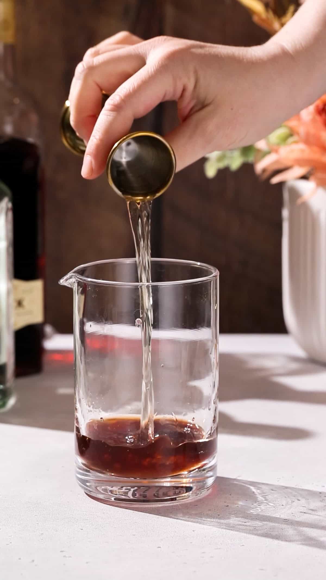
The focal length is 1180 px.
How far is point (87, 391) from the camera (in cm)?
72.7
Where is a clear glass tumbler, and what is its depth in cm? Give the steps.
Location: (122, 380)
Endpoints: (147, 500), (152, 260)
Size in the image = √((152 − 147)² + (500 − 260)²) = 240 px
Actual size ≈ 14.7 cm
Depth = focal length × actual size ÷ size in the image = 1180 × 14.7 ÷ 240 = 72.3 cm
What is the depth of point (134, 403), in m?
0.72
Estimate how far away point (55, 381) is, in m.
1.00
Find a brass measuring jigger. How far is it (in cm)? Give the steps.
Location: (131, 161)
Endpoints: (60, 127), (170, 181)
Size in the image = √((170 − 60)² + (181 − 127)²) = 123 px
Actual size ≈ 7.7 cm
Depth = focal length × actual size ÷ size in the image = 1180 × 7.7 ÷ 123 = 73.9 cm
